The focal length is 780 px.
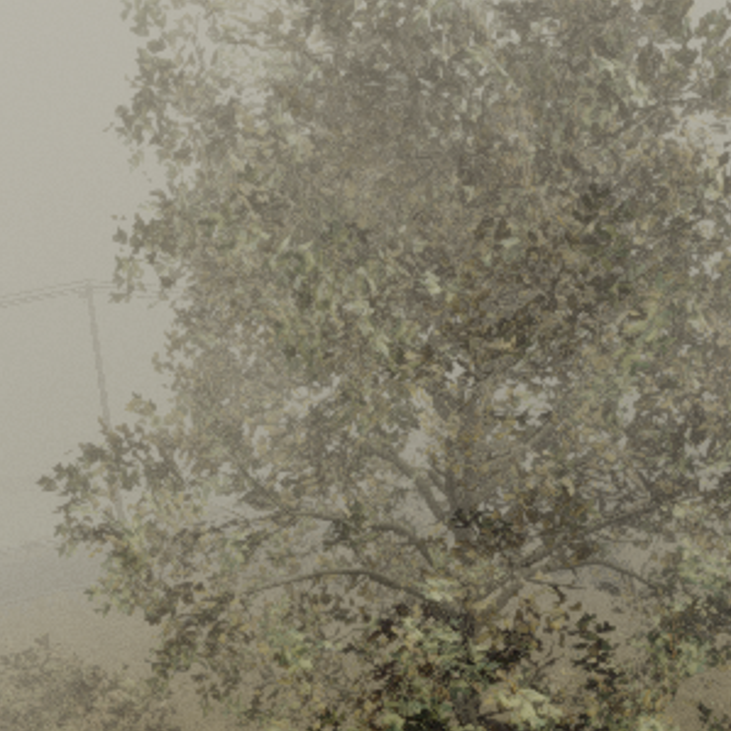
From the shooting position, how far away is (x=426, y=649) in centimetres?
922

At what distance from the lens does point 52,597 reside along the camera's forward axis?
3058 cm

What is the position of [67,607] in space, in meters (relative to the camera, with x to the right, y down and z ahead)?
(-11.78, 9.54, 28.55)

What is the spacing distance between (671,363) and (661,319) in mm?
3944

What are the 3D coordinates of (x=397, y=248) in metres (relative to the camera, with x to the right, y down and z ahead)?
(0.28, -1.15, 8.84)

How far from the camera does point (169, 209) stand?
30.0ft

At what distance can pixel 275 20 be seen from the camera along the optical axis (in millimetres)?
9507

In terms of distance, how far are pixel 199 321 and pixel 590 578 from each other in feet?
69.8

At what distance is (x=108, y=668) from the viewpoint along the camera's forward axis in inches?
864

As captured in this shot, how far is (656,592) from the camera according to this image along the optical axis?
13574 millimetres

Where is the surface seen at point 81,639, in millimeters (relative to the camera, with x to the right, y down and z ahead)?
(-9717, 9350, 24616)

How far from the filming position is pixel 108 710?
15.0 meters

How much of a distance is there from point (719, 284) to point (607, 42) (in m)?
4.26

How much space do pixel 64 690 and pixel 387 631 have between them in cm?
1186

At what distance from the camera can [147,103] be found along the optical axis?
29.8ft

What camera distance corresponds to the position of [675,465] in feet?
37.6
